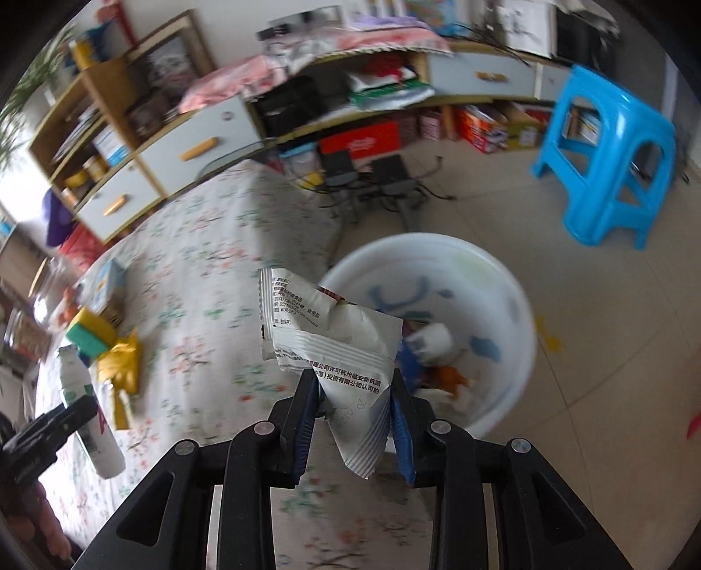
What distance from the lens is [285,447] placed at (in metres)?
0.07

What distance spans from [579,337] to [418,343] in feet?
1.46

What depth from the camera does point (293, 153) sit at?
0.75 meters

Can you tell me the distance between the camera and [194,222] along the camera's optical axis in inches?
12.81

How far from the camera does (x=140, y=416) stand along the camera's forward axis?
0.644 feet

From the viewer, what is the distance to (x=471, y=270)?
23.5 cm

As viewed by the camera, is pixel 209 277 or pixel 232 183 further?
pixel 232 183

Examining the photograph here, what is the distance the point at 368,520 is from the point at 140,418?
0.771ft

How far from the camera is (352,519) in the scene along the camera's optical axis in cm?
13.9

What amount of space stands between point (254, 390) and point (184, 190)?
83.9cm

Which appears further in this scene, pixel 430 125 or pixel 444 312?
pixel 430 125

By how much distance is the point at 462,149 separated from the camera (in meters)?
0.80

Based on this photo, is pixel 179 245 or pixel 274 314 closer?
pixel 274 314

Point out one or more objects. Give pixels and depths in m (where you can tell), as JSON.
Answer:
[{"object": "white trash bin", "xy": [516, 307], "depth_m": 0.190}, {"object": "crumpled white snack wrapper", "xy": [337, 341], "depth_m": 0.105}, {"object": "blue plastic stool", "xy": [608, 154]}]

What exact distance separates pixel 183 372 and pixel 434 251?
0.862ft

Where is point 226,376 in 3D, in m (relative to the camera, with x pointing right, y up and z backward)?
(-0.102, -0.055, -0.198)

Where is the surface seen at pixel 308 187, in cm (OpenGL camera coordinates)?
(-13.6, 37.8, -78.3)

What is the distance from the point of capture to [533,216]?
604 mm
